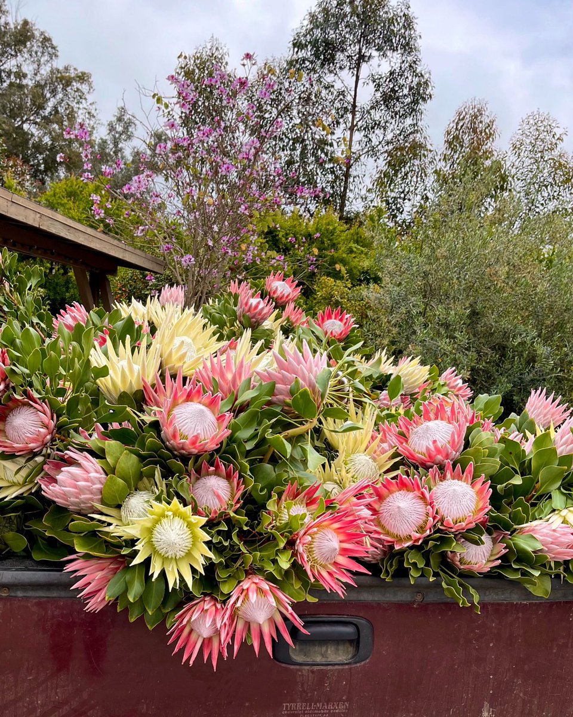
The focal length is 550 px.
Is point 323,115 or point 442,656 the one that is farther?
point 323,115

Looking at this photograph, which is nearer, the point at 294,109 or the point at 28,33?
the point at 294,109

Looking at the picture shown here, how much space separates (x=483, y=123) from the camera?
41.1 feet

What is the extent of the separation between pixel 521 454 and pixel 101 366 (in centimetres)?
89

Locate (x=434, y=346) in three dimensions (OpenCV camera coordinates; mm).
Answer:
(1403, -116, 5172)

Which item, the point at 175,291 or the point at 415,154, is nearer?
the point at 175,291

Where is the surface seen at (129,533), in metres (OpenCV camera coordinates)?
(-0.24, 0.27, 0.83)

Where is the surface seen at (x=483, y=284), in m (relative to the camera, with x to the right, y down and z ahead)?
(1.91, -0.72, 5.32)

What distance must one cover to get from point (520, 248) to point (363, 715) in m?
5.19

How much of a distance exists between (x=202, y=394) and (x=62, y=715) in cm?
62

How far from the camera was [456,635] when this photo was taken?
1.04 meters

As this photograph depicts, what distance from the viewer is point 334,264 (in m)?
9.11

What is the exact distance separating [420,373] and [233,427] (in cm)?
83

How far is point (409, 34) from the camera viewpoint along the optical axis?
1378 centimetres

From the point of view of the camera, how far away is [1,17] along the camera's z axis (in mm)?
23781

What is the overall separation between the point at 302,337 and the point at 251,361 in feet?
1.50

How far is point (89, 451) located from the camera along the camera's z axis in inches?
39.3

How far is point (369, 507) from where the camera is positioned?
1060 millimetres

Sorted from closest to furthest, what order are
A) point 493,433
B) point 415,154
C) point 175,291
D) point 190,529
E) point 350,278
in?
point 190,529 → point 493,433 → point 175,291 → point 350,278 → point 415,154

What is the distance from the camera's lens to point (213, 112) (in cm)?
766

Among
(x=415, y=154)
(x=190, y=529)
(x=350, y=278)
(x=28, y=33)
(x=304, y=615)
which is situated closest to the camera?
(x=190, y=529)

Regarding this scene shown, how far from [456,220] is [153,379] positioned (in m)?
5.35

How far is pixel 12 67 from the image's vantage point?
24.8 m
